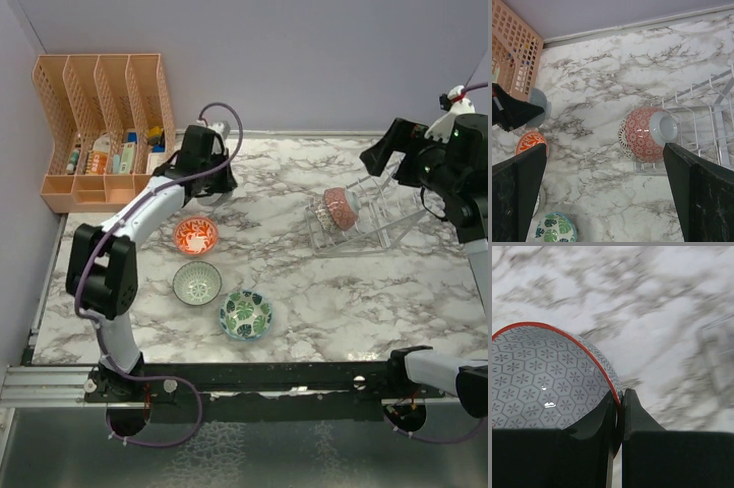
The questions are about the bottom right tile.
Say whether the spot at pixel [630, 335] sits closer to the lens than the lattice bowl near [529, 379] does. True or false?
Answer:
false
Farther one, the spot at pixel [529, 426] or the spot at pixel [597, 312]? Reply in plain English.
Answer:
The spot at pixel [597, 312], it's more distant.
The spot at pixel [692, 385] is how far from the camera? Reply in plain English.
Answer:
Close to 33.3 cm.
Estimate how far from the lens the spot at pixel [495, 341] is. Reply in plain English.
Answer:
14.8 cm.
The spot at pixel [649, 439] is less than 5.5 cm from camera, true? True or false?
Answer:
true
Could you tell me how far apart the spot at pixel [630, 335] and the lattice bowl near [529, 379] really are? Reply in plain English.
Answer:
approx 16.7 cm
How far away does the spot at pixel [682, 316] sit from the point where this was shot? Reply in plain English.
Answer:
32.4 cm.
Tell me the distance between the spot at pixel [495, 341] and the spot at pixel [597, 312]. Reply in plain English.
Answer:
16.2 cm
